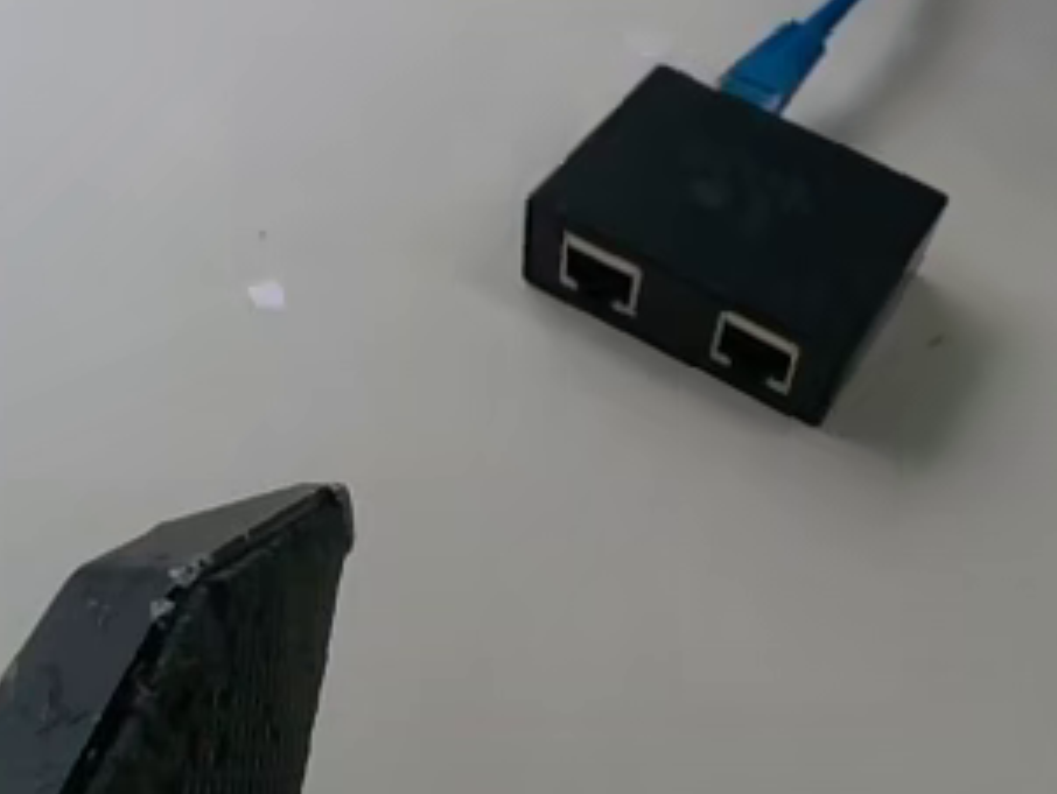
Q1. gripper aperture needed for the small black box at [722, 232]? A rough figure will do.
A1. 55 millimeters

